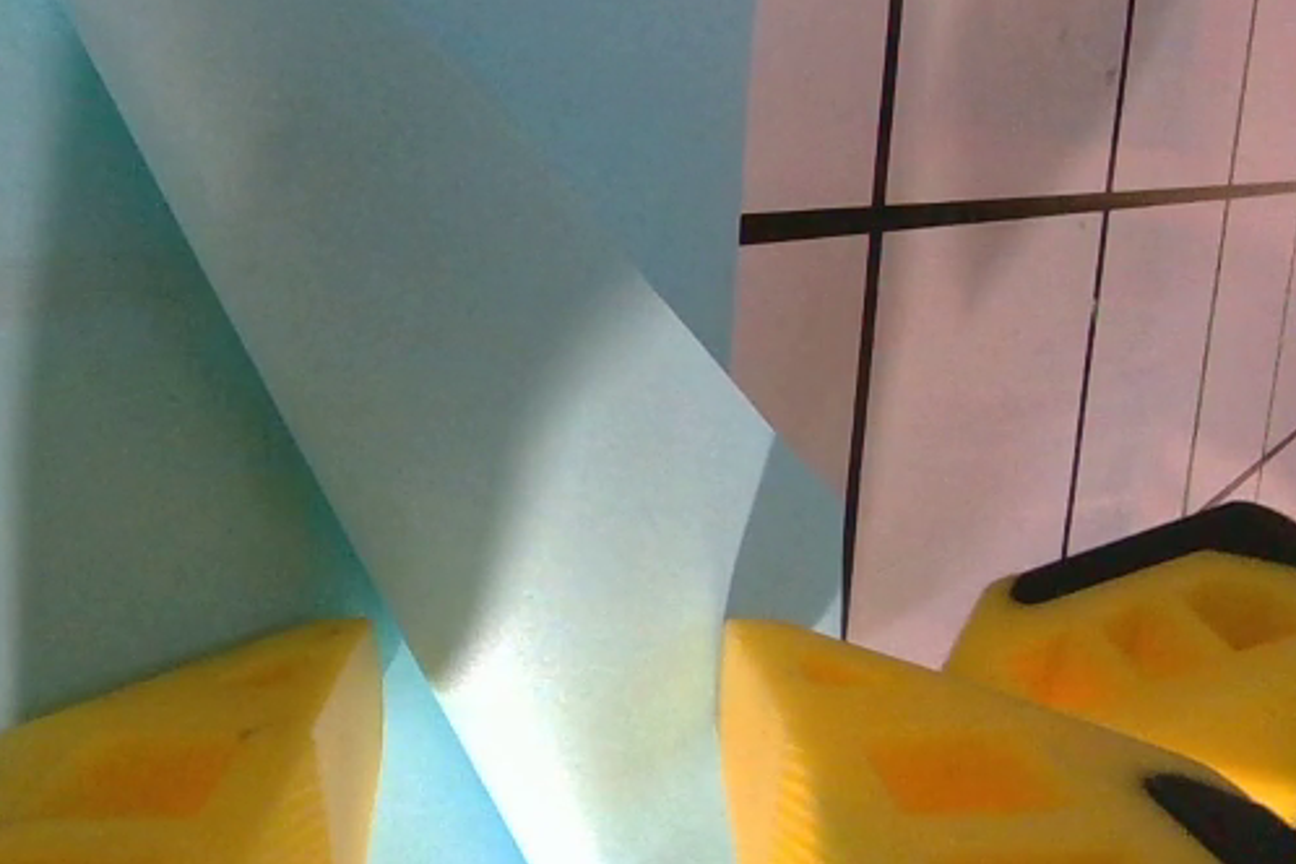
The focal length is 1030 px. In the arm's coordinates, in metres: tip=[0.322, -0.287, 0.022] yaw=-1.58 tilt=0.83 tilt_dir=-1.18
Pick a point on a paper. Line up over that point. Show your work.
Paper: at (605, 467)
Spot straight below the gripper: (544, 667)
Error right in the picture ≈ 0.003 m
Error up in the picture ≈ 0.020 m
Picture right, in the arm's axes = (cos(yaw), sin(yaw)) = (cos(-1.58), sin(-1.58)) = (-0.009, -1.000)
Picture up, in the arm's axes = (-sin(yaw), cos(yaw)) = (1.000, -0.009)
Move = error right × picture right + error up × picture up = 0.003 × (-0.009, -1.000) + 0.020 × (1.000, -0.009) = (0.020, -0.003) m
Goal = tip + move = (0.322, -0.287) + (0.020, -0.003) = (0.342, -0.290) m
Length of the move = √(0.020² + (-0.003)²) = 0.02022 m
Lined up to begin with (within 0.02 m)? 0.02022 ≥ 0.02, so no
